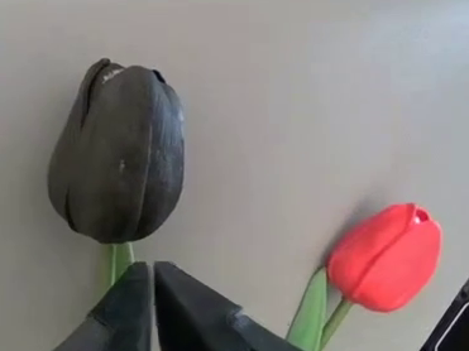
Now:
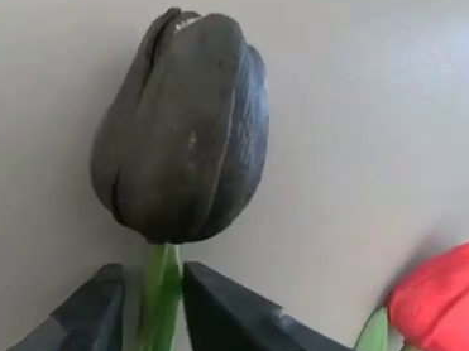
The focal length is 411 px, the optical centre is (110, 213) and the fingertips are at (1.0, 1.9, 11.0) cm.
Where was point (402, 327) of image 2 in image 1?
[338, 282]
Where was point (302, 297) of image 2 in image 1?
[248, 262]
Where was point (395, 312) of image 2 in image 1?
[332, 270]
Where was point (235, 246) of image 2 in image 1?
[180, 226]
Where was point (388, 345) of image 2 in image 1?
[327, 300]
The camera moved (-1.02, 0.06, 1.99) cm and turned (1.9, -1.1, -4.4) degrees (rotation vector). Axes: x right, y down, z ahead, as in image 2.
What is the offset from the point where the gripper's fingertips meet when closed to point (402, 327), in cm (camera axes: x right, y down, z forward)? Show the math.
Same point in image 1: (338, 282)
Lens distortion: small
Without the rotation = (338, 282) rotated by (-1.9, 1.1, 4.4) degrees = (343, 315)
Shift in x = 343 − 402 = -59 px
Pixels from centre = 343 − 110 = 233 px
Depth = (focal length × move right − pixels from centre × move ahead) ÷ shift = (411 × (-1.02) − 233 × 1.99) ÷ (-59) = (-419.22 − 463.67) ÷ (-59) = -882.89 ÷ (-59) = 15.0 cm
Right of the camera = (x − centre x) × depth ÷ focal length = (402 − 110) × 15.0 ÷ 411 = 10.7 cm
Down from the camera = (y − centre y) × depth ÷ focal length = (327 − 213) × 15.0 ÷ 411 = 4.2 cm
Offset = (right, down, depth) − fingertips = (10.7, 4.2, 15.0) − (1.0, 1.9, 11.0) = (9.7, 2.3, 4.0) cm
Between the fingers? no
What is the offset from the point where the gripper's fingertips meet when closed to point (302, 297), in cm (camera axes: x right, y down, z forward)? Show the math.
Same point in image 1: (248, 262)
Lens distortion: small
Without the rotation = (248, 262) rotated by (-1.9, 1.1, 4.4) degrees = (253, 287)
Shift in x = 253 − 302 = -49 px
Pixels from centre = 253 − 110 = 143 px
Depth = (focal length × move right − pixels from centre × move ahead) ÷ shift = (411 × (-1.02) − 143 × 1.99) ÷ (-49) = (-419.22 − 284.57) ÷ (-49) = -703.79 ÷ (-49) = 14.4 cm
Right of the camera = (x − centre x) × depth ÷ focal length = (302 − 110) × 14.4 ÷ 411 = 6.7 cm
Down from the camera = (y − centre y) × depth ÷ focal length = (297 − 213) × 14.4 ÷ 411 = 2.9 cm
Offset = (right, down, depth) − fingertips = (6.7, 2.9, 14.4) − (1.0, 1.9, 11.0) = (5.7, 1.0, 3.4) cm
Between the fingers? no
